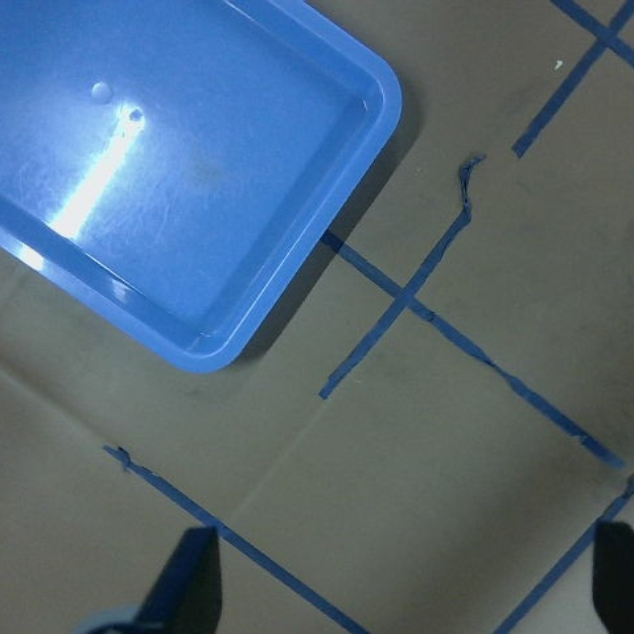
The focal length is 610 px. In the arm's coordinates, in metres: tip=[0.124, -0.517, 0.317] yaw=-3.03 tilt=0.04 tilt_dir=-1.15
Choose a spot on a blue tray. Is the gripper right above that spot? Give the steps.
Blue tray: pixel (163, 152)
Going straight down, the gripper lands at: (380, 362)
Gap right in the picture ≈ -0.161 m
Gap up in the picture ≈ 0.164 m
Picture right, in the arm's axes = (cos(yaw), sin(yaw)) = (cos(-3.03), sin(-3.03)) = (-0.994, -0.111)
Picture up, in the arm's axes = (-sin(yaw), cos(yaw)) = (0.111, -0.994)
Move = gap right × picture right + gap up × picture up = -0.161 × (-0.994, -0.111) + 0.164 × (0.111, -0.994) = (0.178, -0.145) m
New position = tip + move = (0.124, -0.517) + (0.178, -0.145) = (0.302, -0.662) m
Length of the move = √(0.178² + (-0.145)²) = 0.230 m
Lined up (within 0.02 m)? 0.230 ≥ 0.02, so no
